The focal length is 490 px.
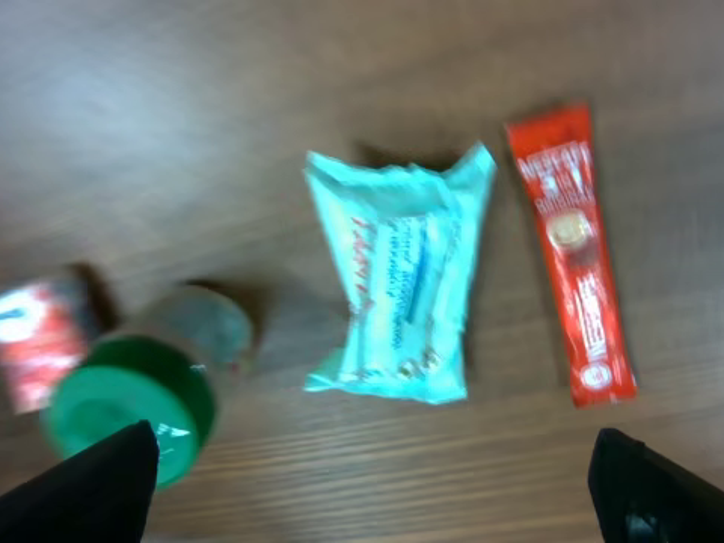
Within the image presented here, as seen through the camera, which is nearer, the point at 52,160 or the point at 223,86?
the point at 223,86

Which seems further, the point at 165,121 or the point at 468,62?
the point at 165,121

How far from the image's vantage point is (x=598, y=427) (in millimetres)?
275

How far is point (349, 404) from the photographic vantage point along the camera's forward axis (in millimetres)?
288

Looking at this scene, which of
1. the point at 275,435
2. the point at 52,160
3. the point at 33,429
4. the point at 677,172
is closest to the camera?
the point at 677,172

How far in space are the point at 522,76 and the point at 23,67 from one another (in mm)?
236

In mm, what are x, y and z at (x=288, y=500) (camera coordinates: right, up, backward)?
(-48, -150, -322)

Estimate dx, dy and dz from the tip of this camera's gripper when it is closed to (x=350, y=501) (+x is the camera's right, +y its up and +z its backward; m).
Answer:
(-0.009, -0.114, -0.221)

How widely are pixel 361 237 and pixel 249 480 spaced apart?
202 mm

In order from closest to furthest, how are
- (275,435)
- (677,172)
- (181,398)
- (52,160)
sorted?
(181,398)
(677,172)
(52,160)
(275,435)

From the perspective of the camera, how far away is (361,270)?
20.7cm

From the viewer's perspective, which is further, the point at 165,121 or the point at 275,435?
the point at 275,435

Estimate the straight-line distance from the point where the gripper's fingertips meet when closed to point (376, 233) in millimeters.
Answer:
119

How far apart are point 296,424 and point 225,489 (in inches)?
3.01

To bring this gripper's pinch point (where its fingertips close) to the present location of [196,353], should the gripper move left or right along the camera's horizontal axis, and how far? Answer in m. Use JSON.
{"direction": "left", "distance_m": 0.074}

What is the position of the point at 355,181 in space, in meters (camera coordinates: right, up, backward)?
(-0.003, 0.038, -0.207)

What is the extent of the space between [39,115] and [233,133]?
9.9cm

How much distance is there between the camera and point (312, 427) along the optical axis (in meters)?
0.297

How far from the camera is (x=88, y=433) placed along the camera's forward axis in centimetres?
20.1

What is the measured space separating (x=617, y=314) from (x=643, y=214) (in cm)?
5.0

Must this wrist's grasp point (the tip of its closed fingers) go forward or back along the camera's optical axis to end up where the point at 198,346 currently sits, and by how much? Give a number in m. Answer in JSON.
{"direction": "forward", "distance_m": 0.124}

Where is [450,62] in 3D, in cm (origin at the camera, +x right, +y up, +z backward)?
(3.9, 9.2, -21.4)

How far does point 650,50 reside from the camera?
0.203 m

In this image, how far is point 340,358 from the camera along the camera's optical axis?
23.1 cm

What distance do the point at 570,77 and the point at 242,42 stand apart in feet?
0.483

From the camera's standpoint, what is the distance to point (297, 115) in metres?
0.230

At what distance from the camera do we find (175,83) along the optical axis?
232 millimetres
